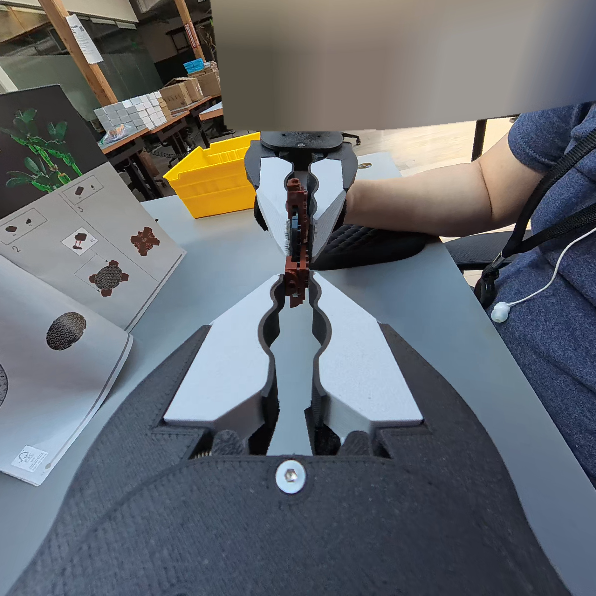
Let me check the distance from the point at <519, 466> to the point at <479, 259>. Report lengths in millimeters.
~353 mm
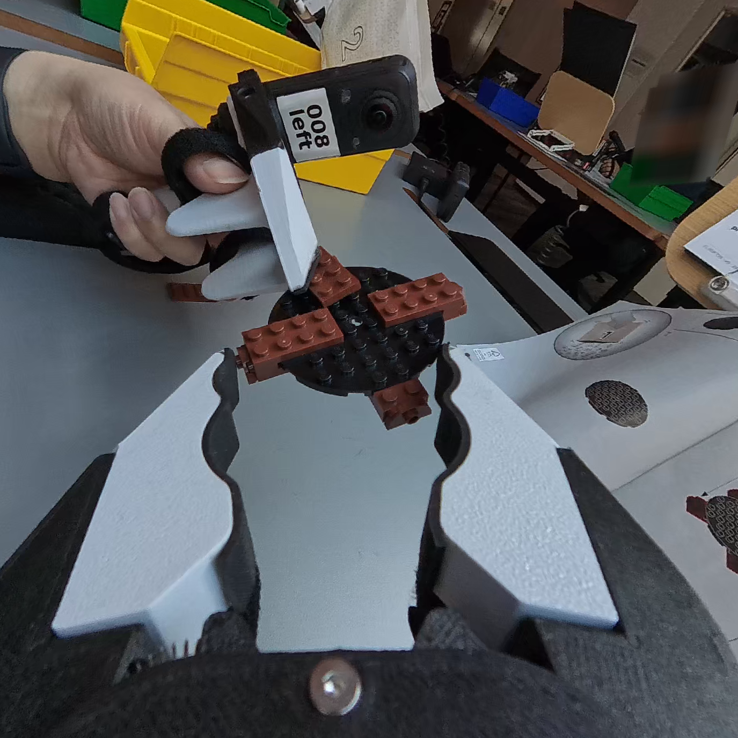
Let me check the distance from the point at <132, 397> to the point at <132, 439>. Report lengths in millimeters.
~151 mm
